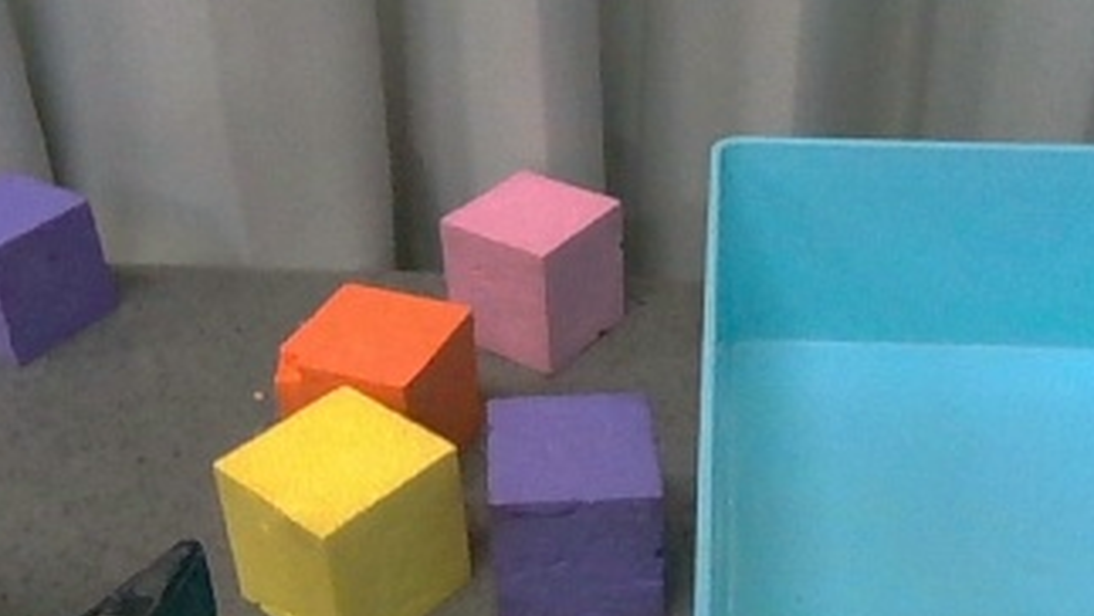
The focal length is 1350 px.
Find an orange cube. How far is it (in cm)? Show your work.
Pixel: (401, 346)
Endpoints: (285, 342), (475, 376)
Size in pixels = √((475 - 285)² + (376 - 342)²) = 193 px
Physical size ≈ 7.6 cm
Depth = focal length · physical size / size in pixels = 1350 · 7.6 / 193 = 53.2 cm
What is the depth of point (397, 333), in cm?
53.0
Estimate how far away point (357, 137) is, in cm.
68.8
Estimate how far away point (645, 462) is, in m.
0.46
